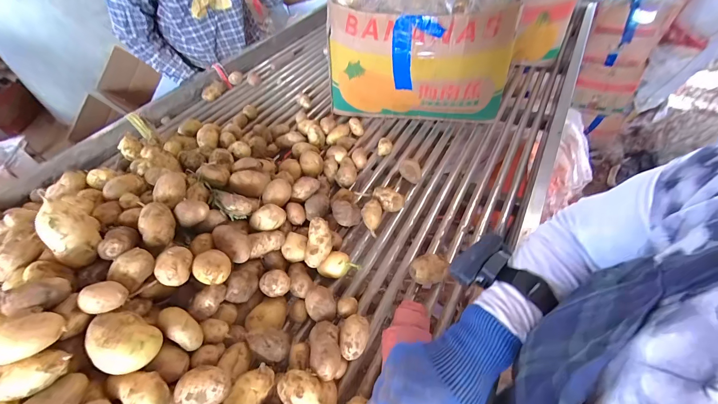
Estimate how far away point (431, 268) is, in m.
0.484
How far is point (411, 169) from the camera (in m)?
0.642
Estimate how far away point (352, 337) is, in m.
0.430
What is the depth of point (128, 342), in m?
0.328
